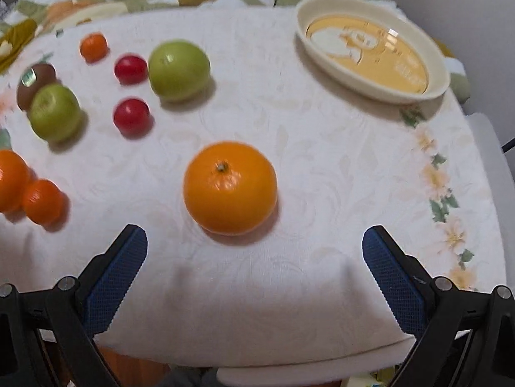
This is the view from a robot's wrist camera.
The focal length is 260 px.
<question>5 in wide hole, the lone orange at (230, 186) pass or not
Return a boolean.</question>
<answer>True</answer>
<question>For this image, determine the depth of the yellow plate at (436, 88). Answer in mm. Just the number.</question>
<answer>217</answer>
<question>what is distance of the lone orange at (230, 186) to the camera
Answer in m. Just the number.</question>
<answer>0.137</answer>
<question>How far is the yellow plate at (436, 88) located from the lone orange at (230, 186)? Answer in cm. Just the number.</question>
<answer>24.2</answer>
